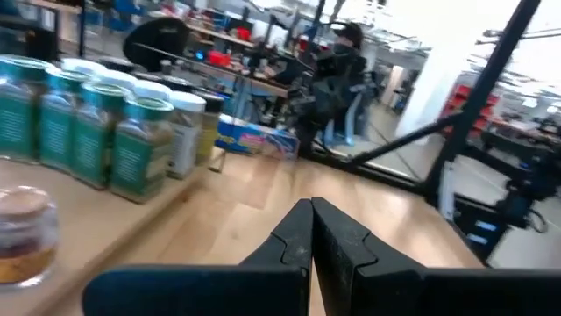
**What gripper opening do I need for the green-lidded cylindrical spice jar seen at (98, 115)?**
About 41 mm.

**How long is the green-lidded cylindrical spice jar seen at (98, 115) at its longest point?**
About 109 mm.

**Tell me the distance from the viewpoint to the green lid seen at (146, 109).**
About 286 mm.

